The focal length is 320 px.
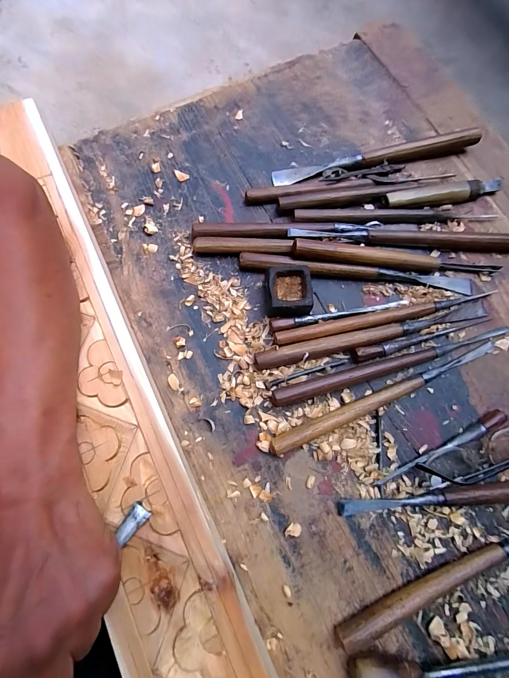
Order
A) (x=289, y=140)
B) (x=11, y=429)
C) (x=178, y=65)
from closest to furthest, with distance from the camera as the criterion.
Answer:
(x=11, y=429) → (x=289, y=140) → (x=178, y=65)

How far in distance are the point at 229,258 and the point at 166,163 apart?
15.3 centimetres

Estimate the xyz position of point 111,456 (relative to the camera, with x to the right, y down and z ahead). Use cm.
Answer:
(-12.2, 10.0, 27.0)

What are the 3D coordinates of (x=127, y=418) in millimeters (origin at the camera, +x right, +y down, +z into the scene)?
(-111, 70, 278)

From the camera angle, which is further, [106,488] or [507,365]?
[507,365]

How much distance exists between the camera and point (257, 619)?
26.2 cm

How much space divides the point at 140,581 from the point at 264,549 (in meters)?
0.102

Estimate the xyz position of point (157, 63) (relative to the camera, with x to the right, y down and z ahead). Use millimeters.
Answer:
(-345, -980, 1125)

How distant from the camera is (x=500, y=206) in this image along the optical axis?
37.2 centimetres

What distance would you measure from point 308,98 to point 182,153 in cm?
18.3

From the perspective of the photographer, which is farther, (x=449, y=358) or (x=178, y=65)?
(x=178, y=65)

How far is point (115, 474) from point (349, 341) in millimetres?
243

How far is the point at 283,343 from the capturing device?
1.037 feet

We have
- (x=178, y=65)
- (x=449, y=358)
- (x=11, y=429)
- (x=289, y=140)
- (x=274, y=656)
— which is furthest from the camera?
(x=178, y=65)

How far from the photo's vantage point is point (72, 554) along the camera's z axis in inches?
8.21

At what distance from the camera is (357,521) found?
0.286m

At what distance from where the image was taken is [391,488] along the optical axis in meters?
0.294

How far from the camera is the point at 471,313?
0.336 m

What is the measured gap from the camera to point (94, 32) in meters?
1.140

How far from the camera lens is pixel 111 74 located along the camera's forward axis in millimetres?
1052

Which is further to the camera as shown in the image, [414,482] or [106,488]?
[414,482]

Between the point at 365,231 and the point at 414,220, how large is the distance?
0.202ft

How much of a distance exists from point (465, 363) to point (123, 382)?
0.336 metres
